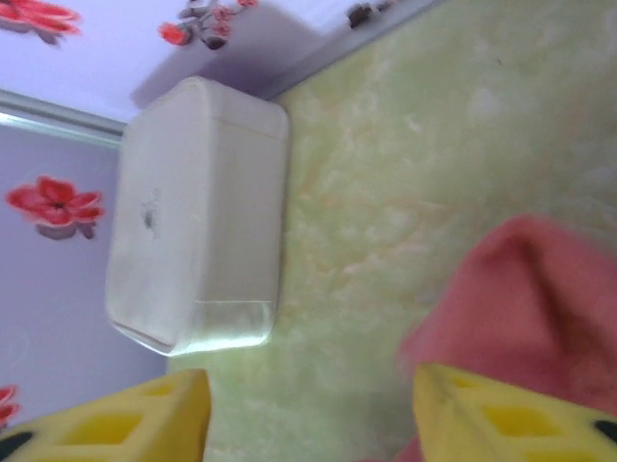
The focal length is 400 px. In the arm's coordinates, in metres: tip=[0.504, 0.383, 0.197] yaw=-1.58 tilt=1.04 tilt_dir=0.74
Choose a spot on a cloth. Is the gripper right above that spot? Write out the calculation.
Cloth: pixel (531, 314)
Spot straight below the gripper: (545, 351)
Gap right in the picture ≈ -0.003 m
Gap up in the picture ≈ 0.017 m
Picture right, in the arm's axes = (cos(yaw), sin(yaw)) = (cos(-1.58), sin(-1.58)) = (-0.009, -1.000)
Picture up, in the arm's axes = (-sin(yaw), cos(yaw)) = (1.000, -0.009)
Move = gap right × picture right + gap up × picture up = -0.003 × (-0.009, -1.000) + 0.017 × (1.000, -0.009) = (0.017, 0.003) m
Target = tip + move = (0.504, 0.383) + (0.017, 0.003) = (0.521, 0.386) m
Distance to move = √(0.017² + 0.003²) = 0.017 m
Lined up (within 0.02 m)? 0.017 < 0.02, so yes
